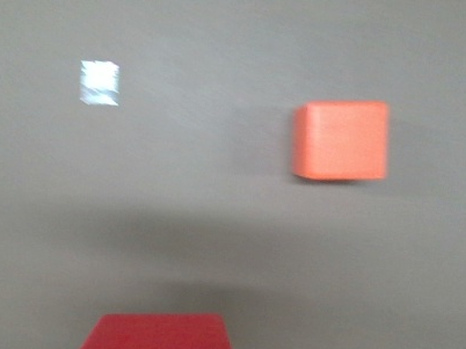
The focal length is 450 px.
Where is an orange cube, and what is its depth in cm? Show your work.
Pixel: (339, 135)
Opposite edges: (340, 101), (340, 179)
Apparent size = 179 - 101 = 78 px
Physical size ≈ 4.9 cm
Depth = focal length * physical size / apparent size = 450 * 4.9 / 78 = 28.3 cm
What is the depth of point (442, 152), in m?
0.333
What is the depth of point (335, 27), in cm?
32.5
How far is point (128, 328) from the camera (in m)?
0.166
